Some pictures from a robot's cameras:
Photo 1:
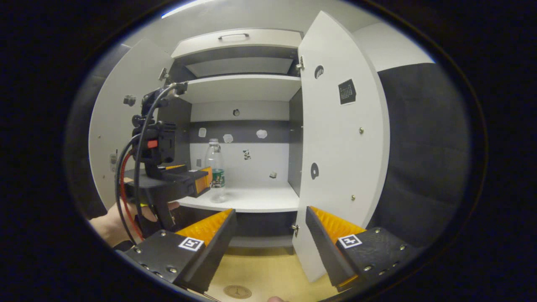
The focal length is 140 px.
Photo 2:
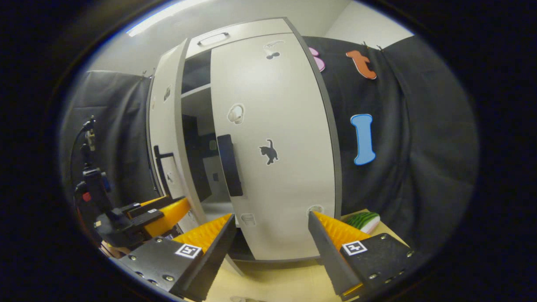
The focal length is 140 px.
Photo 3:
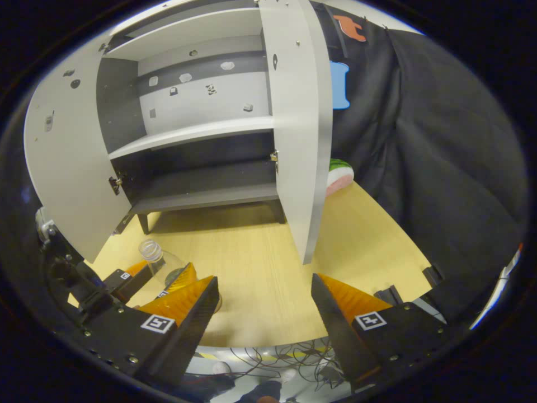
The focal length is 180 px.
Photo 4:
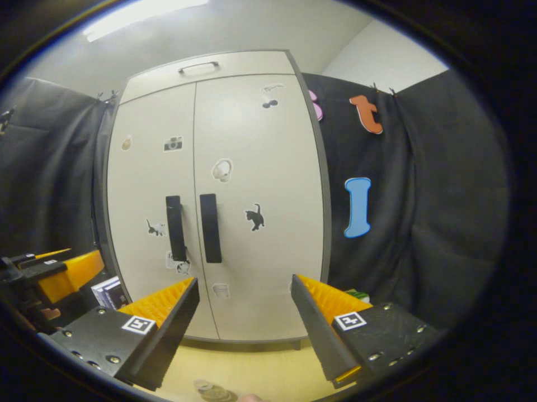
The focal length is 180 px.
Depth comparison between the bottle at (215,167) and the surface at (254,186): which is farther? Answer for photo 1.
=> The surface at (254,186)
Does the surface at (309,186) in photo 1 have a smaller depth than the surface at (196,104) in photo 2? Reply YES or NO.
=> YES
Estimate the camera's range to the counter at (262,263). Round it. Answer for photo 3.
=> About 17 inches
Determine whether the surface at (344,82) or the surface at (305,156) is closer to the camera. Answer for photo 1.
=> The surface at (344,82)
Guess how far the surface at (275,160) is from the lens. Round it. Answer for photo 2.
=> About 12 inches
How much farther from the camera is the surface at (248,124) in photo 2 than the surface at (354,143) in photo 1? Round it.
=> 5 inches
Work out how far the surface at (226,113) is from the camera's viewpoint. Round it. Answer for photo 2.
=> About 12 inches
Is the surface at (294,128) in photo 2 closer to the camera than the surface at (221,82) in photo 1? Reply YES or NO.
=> YES
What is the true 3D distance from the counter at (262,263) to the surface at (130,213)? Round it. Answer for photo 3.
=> About 18 inches
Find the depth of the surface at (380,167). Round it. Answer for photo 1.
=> About 4 inches
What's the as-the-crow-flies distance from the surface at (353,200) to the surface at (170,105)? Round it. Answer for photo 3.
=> About 32 inches
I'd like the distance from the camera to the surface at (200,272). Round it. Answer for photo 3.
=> About 16 inches
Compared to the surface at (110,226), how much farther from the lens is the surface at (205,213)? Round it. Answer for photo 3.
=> About 11 inches
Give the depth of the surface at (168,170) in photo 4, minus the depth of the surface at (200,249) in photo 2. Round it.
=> 10 inches
